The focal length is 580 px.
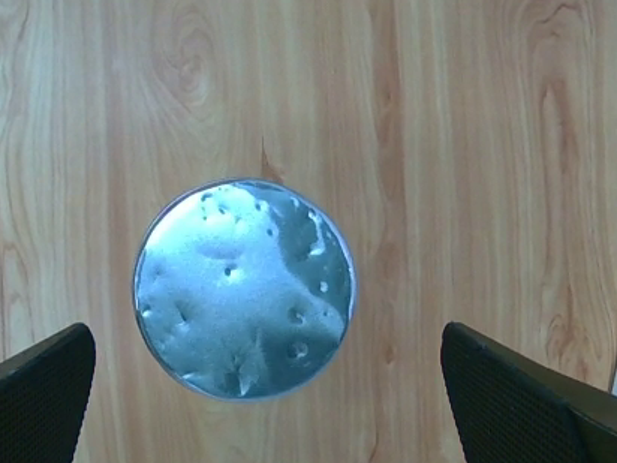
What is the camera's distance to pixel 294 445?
11.70 inches

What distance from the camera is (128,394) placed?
280 millimetres

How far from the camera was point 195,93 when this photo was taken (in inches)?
11.28

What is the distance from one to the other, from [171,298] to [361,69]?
7.88 inches

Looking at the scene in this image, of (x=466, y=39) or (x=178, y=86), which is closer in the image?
(x=178, y=86)

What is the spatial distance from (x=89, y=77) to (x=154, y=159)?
0.050 metres

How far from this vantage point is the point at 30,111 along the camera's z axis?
0.271 m

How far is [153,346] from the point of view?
0.140 m

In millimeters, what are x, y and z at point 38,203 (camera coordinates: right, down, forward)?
(-130, -14, 272)

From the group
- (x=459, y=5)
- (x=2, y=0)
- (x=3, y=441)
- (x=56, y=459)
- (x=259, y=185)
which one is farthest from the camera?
(x=459, y=5)

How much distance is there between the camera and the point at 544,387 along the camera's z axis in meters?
0.101

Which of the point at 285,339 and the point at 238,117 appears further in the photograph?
the point at 238,117

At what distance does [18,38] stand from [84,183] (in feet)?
0.244

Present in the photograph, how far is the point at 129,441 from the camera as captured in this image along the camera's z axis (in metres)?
0.281

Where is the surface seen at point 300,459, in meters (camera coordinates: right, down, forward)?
(-0.004, 0.119, 0.298)

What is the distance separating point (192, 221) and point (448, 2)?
23.0 centimetres

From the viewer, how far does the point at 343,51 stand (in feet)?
0.988

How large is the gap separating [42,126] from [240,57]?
0.101 meters

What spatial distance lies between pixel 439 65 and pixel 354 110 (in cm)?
5.2

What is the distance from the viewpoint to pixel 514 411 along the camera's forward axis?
0.108 metres

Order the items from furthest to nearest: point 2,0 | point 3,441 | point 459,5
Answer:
point 459,5 → point 2,0 → point 3,441

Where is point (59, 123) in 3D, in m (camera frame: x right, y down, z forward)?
(-0.120, -0.052, 0.274)

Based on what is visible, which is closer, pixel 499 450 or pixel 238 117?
pixel 499 450
